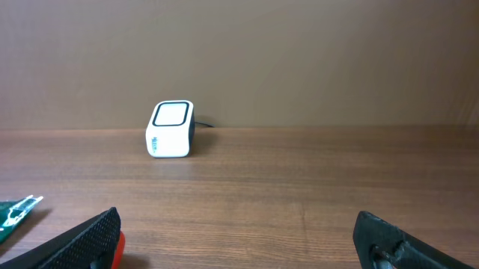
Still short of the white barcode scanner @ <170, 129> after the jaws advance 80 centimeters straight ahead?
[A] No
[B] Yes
A
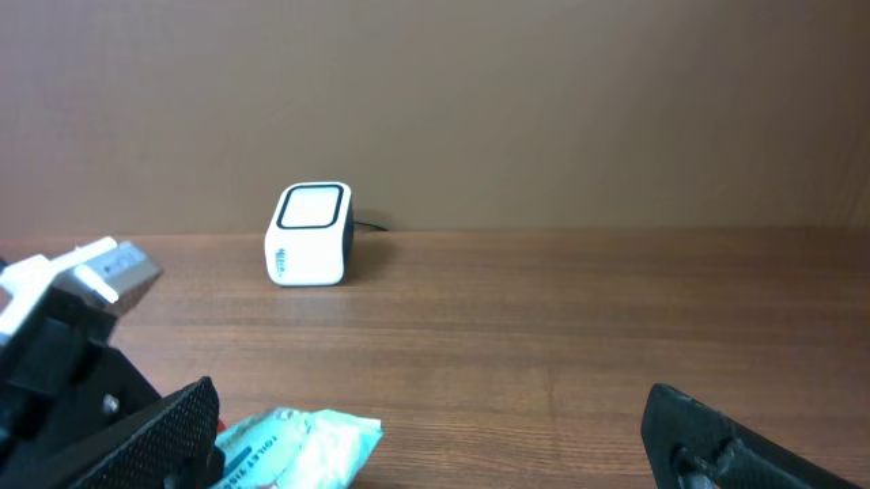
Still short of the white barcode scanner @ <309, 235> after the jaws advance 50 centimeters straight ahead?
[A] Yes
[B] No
B
